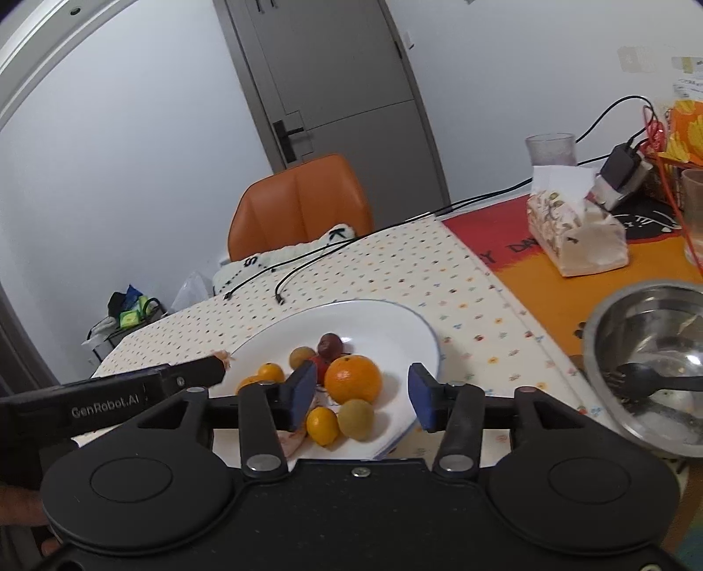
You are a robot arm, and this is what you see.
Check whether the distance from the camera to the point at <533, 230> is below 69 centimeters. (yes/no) Yes.
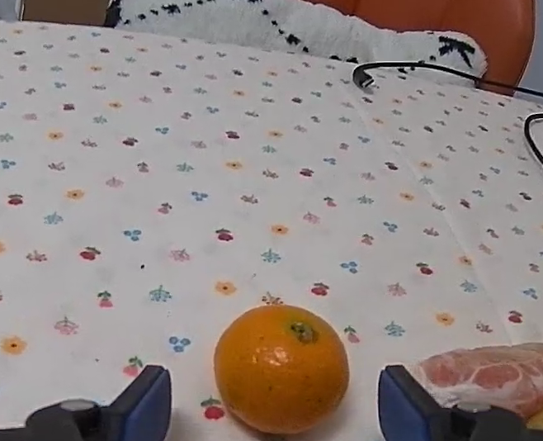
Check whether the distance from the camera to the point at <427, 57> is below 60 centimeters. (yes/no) No.
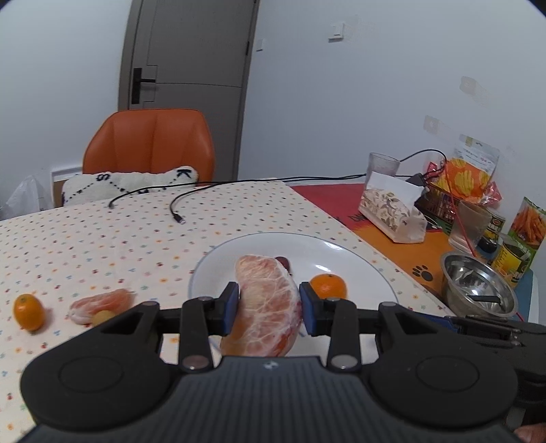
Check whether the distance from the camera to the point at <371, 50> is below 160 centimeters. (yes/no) Yes.
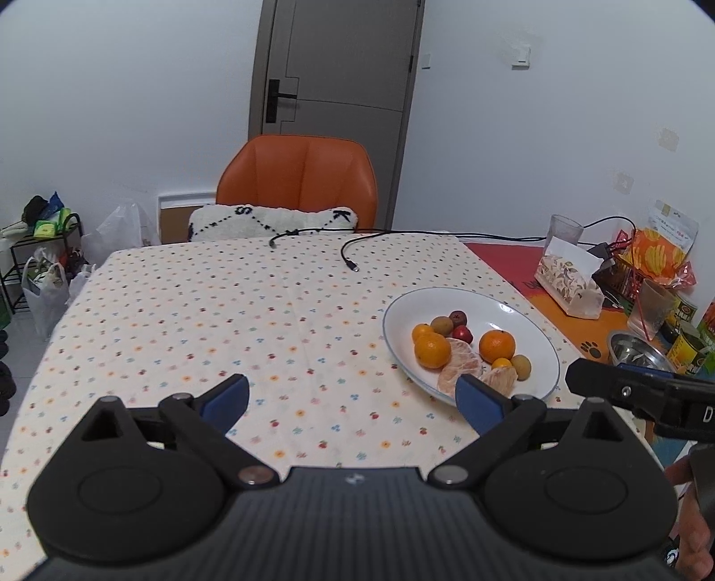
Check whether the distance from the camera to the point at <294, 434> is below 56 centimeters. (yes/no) Yes.
